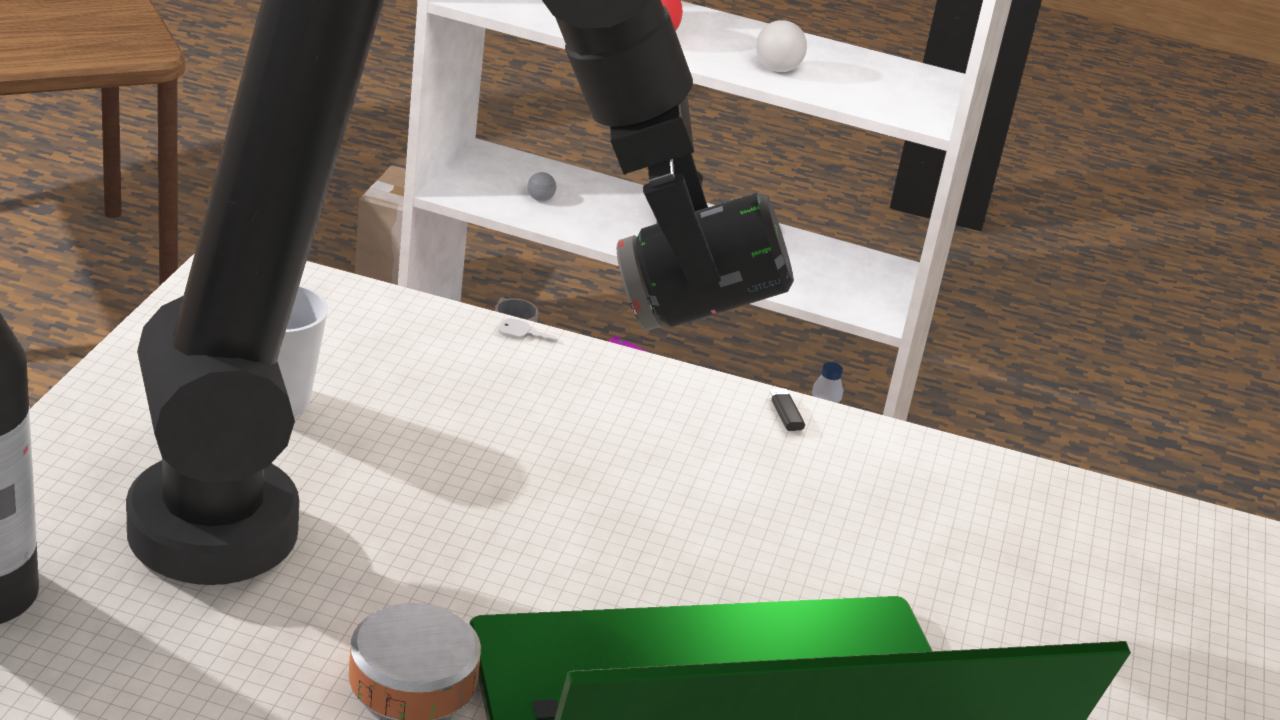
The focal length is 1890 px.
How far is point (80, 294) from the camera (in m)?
2.991
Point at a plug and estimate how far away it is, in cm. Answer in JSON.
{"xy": [787, 410], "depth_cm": 157.1}
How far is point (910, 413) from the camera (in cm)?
301.4
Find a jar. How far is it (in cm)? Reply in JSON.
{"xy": [735, 256], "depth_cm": 132.3}
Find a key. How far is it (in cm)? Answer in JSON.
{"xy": [521, 330], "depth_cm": 163.1}
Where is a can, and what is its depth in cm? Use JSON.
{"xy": [414, 662], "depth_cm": 122.2}
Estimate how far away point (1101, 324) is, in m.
3.333
